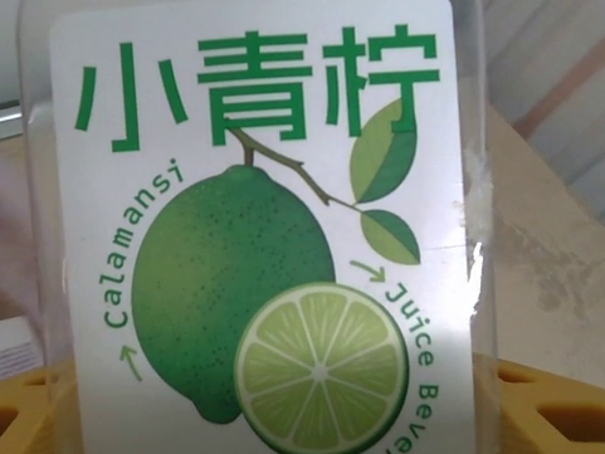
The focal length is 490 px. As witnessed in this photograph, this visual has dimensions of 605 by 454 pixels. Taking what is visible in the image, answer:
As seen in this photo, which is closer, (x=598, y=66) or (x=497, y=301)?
(x=497, y=301)

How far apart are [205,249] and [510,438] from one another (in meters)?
0.045

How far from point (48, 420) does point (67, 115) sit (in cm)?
4.2

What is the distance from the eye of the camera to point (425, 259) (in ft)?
0.205

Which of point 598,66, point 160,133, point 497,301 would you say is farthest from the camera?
point 598,66

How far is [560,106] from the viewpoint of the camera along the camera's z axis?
32.12 inches

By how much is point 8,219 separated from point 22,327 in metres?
0.075

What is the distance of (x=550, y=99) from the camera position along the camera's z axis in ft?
2.705

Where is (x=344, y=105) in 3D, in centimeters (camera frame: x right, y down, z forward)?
(0.5, -1.5, 6.1)

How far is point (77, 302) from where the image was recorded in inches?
2.37

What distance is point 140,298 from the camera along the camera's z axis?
2.36 inches

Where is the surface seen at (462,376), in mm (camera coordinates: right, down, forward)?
(20, 19, 63)

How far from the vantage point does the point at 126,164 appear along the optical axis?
0.196 feet

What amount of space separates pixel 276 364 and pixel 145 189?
0.027 meters

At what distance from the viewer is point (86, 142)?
0.196ft

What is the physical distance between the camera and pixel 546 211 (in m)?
0.741

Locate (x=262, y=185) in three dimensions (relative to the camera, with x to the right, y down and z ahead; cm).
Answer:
(-0.5, -0.5, 6.1)

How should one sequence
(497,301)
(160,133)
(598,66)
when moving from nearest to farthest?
(160,133) < (497,301) < (598,66)

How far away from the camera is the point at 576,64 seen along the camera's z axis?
77.3 cm

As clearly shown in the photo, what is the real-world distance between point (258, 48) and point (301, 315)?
0.034 meters

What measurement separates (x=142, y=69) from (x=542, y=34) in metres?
0.888

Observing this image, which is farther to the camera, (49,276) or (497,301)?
(497,301)

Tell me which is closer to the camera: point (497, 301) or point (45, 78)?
point (45, 78)
